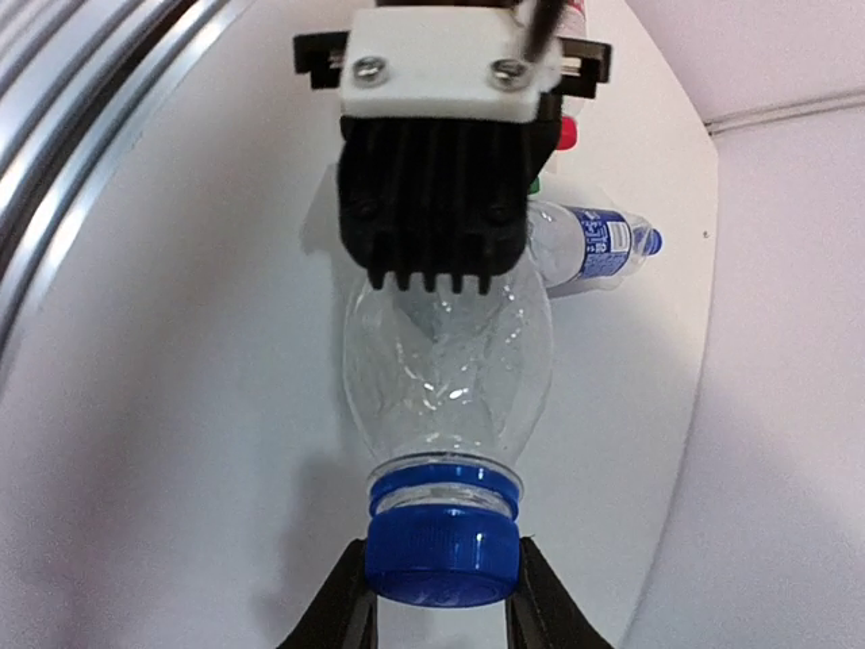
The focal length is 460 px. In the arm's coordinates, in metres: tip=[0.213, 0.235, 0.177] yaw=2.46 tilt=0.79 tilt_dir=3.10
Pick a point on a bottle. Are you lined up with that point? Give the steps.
Bottle: at (442, 519)
Going straight down, the gripper lands at: (440, 560)
Offset right in the image ≈ -0.008 m
Offset up in the image ≈ 0.016 m
Image right, in the arm's axes = (cos(yaw), sin(yaw)) = (cos(2.46), sin(2.46)) = (-0.777, 0.630)
Image up, in the arm's axes = (-sin(yaw), cos(yaw)) = (-0.630, -0.777)
Move = offset right · image right + offset up · image up = -0.008 · (-0.777, 0.630) + 0.016 · (-0.630, -0.777) = (-0.004, -0.017) m
Goal = tip + move = (0.213, 0.235) + (-0.004, -0.017) = (0.209, 0.218) m
Length of the move = √((-0.004)² + (-0.017)²) = 0.017 m
Lined up (within 0.02 m)? 0.017 < 0.02, so yes
